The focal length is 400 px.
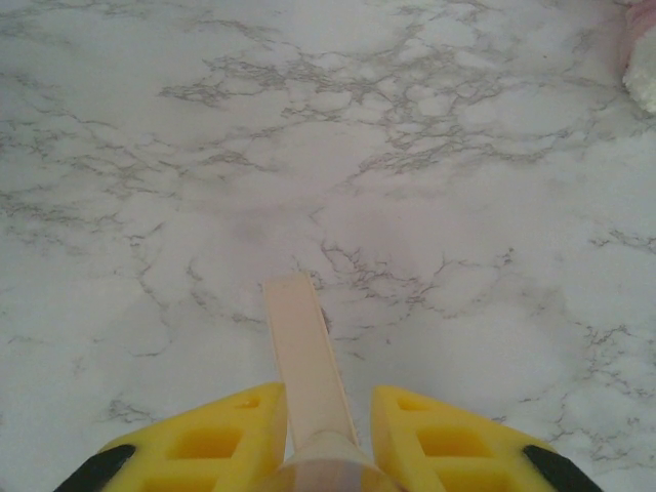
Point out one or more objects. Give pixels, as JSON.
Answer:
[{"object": "cream brush handle", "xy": [305, 359]}]

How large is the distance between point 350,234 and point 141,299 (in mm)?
162

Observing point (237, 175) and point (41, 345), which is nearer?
point (41, 345)

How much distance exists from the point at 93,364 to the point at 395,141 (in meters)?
0.288

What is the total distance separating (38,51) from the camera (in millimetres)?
391

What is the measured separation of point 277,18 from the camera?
0.411 metres

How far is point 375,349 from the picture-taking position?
11.00 inches

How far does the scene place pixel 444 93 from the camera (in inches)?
14.69

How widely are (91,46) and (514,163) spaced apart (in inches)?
16.34

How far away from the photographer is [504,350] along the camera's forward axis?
28.0 centimetres

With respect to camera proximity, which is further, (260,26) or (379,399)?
(260,26)

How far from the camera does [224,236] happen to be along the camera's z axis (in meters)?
0.313

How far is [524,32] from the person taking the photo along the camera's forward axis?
16.01 inches

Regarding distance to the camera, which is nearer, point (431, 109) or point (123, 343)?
point (123, 343)

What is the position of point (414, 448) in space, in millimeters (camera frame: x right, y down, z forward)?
(14, 32, 65)

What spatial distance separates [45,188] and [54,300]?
0.333 feet

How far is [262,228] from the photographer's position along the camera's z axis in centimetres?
31.6

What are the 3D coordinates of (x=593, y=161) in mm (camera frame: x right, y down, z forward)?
(229, -76, 344)
